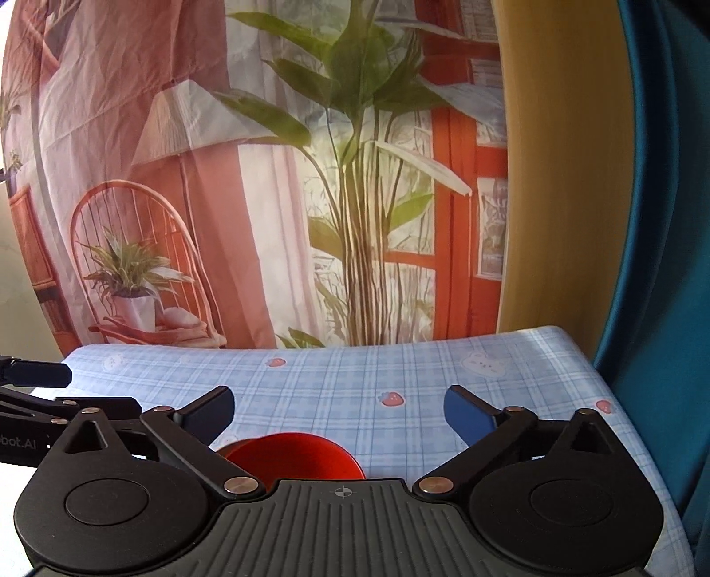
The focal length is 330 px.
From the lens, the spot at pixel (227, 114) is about 441 mm away.
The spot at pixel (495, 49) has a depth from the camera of 327 mm.
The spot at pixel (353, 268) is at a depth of 540 mm.
